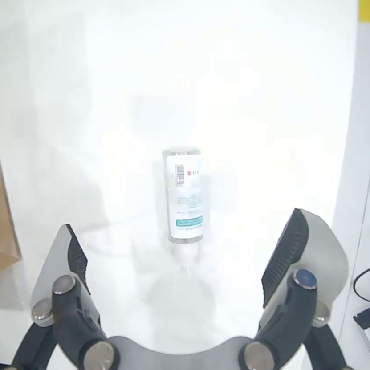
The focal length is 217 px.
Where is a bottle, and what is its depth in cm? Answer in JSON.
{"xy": [182, 194], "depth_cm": 20.9}
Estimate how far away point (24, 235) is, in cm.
27.6
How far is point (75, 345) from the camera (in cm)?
6.1
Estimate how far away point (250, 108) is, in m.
0.222
